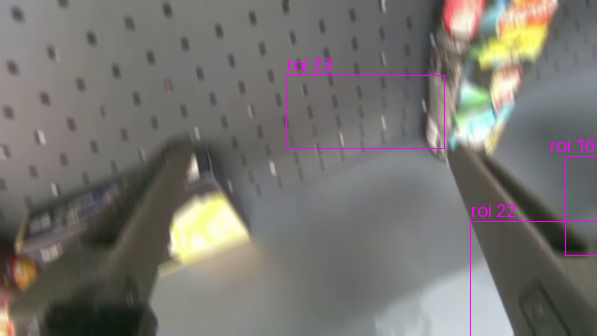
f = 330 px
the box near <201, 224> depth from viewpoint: 30 cm.
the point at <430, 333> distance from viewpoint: 26 cm.
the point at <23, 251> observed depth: 25 cm.
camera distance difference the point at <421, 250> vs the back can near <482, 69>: 4 cm.
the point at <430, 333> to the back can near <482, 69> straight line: 21 cm.
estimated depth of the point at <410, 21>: 27 cm.
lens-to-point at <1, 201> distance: 26 cm.
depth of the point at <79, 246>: 7 cm.
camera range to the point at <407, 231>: 32 cm.
